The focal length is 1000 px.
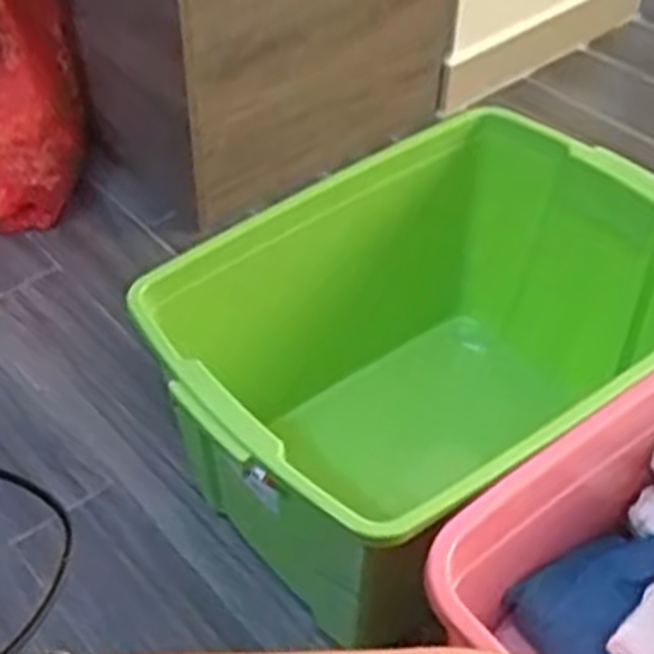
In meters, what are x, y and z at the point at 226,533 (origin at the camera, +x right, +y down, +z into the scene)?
(-0.115, 0.238, 1.133)

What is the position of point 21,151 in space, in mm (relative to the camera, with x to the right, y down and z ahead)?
(-447, -256, 1460)

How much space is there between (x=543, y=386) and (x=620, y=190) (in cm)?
29.9

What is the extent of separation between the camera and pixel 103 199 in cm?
157.5

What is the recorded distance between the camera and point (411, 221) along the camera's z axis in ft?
4.447

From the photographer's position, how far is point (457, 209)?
1.310 meters

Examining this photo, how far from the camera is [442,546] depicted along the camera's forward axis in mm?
768

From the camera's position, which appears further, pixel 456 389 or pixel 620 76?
pixel 620 76

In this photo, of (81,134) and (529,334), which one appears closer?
(529,334)

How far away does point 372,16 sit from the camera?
1535 millimetres

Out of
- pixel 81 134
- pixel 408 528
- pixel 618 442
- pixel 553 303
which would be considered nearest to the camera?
pixel 408 528

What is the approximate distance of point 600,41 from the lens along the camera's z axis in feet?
6.230

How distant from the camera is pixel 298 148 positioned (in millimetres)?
1549

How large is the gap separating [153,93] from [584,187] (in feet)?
2.084

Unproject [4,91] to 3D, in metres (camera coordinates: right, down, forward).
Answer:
(-0.461, -0.335, 1.432)

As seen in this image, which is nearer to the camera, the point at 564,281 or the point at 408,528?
the point at 408,528

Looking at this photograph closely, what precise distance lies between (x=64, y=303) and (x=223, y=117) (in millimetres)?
352

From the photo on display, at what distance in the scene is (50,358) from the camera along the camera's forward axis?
53.32 inches

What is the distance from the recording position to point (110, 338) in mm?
1360

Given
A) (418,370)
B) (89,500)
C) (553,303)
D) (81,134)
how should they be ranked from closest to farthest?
(89,500) → (553,303) → (418,370) → (81,134)

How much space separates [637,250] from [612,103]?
724mm

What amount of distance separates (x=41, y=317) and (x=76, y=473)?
0.953 feet

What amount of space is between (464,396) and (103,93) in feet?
2.382
